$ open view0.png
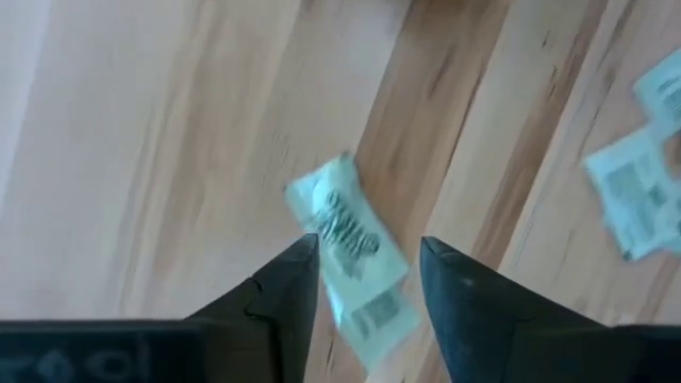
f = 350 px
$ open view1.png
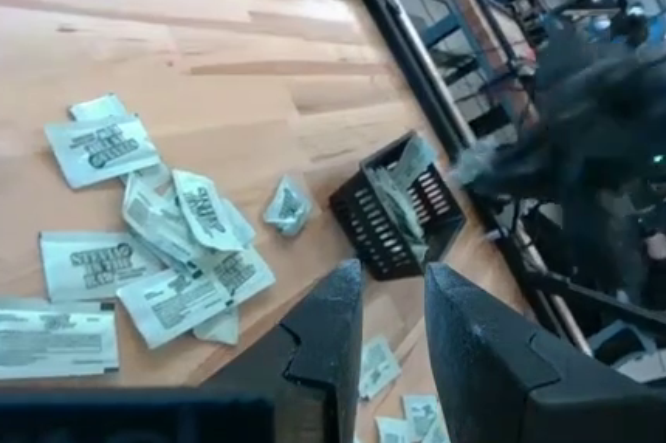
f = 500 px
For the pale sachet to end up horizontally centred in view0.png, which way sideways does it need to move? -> Left.
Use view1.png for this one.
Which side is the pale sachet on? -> Left.
